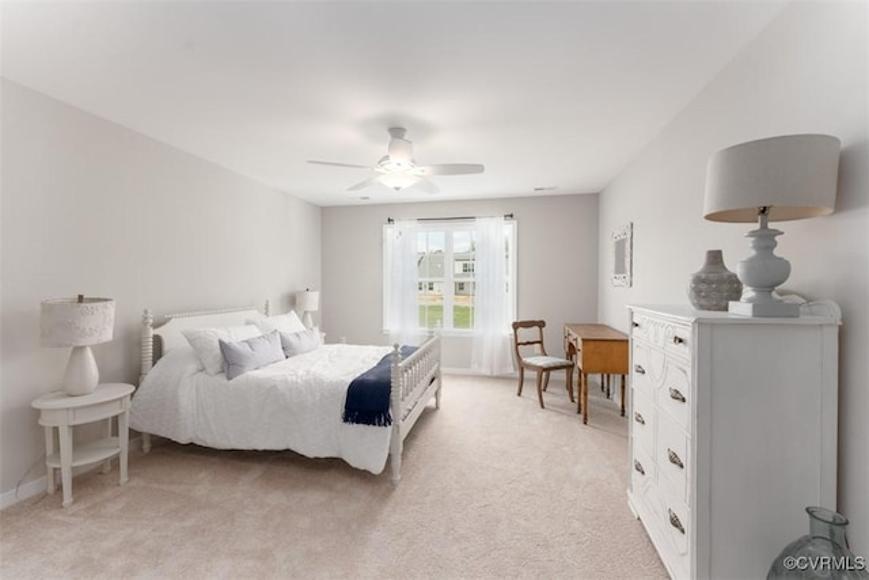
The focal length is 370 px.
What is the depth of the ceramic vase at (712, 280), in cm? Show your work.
Opposite edges: (715, 249), (715, 311)
Real span ≈ 28.3 cm
Span in the image = 311 - 249 = 62 px
Depth = focal length · real span / span in the image = 370 · 28.3 / 62 = 168.9 cm
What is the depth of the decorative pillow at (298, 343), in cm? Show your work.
Opposite edges: (282, 346), (320, 336)
Real span ≈ 38.0 cm
Span in the image = √((320 - 282)² + (346 - 336)²) = 39 px
Depth = focal length · real span / span in the image = 370 · 38.0 / 39 = 360.5 cm
